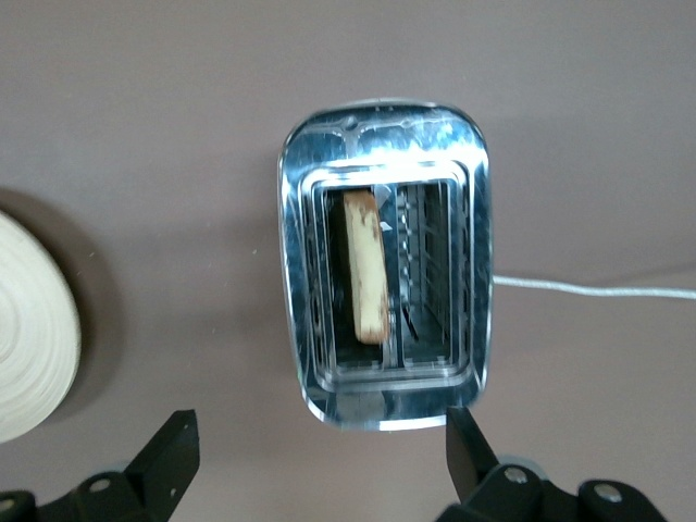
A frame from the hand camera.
[request] The point at (x=539, y=330) is how far from the toaster at pixel (x=394, y=396)?
A: 14.6 centimetres
B: 26.6 centimetres
[reply] B: 26.6 centimetres
[request] Work out how far the toaster at pixel (x=394, y=396) is from the camera's viewpoint.
A: 19.8 centimetres
B: 32.5 centimetres
C: 53.4 centimetres
[reply] B: 32.5 centimetres
[request] Tell me: the point at (x=488, y=487) or the point at (x=649, y=356), which is nearer the camera?
A: the point at (x=649, y=356)
B: the point at (x=488, y=487)
[reply] B: the point at (x=488, y=487)
